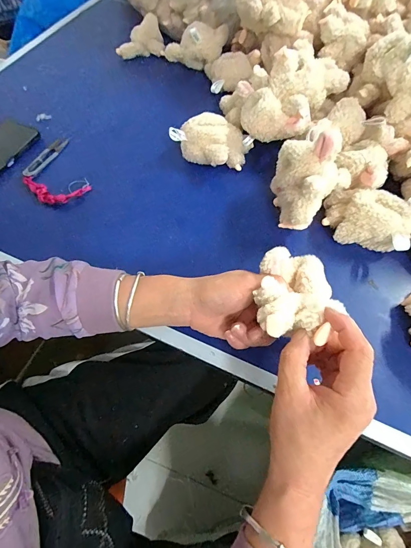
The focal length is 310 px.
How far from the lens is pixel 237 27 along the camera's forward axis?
1.987 feet

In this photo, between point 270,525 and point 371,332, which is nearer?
point 270,525

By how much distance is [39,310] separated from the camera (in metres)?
0.329

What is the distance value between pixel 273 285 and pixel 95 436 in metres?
0.331

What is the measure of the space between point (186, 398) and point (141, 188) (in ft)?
1.086

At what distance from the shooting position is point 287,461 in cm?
23.8

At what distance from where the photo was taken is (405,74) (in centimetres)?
38.7

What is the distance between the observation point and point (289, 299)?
28.5cm

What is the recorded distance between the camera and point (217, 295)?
30.5cm

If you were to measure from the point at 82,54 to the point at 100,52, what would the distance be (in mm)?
43

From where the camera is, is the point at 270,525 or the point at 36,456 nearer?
the point at 270,525

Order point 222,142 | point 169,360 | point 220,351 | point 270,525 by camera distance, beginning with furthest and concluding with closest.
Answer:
point 222,142 → point 169,360 → point 220,351 → point 270,525

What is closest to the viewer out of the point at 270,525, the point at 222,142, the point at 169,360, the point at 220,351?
the point at 270,525

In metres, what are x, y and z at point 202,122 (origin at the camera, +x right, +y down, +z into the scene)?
(-0.005, -0.235, 0.473)

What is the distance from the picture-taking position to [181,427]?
81.7cm

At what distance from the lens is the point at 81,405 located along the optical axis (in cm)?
42.3

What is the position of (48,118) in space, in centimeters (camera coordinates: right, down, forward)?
(-28.6, -28.3, 55.7)

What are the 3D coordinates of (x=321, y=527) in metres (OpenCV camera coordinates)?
(0.177, 0.387, 0.467)

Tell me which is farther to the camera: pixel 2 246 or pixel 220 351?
pixel 2 246

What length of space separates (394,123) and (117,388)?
1.765ft

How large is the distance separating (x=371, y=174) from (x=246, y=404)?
641 mm

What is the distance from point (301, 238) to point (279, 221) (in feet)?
0.128

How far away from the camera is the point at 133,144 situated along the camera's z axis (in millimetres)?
528
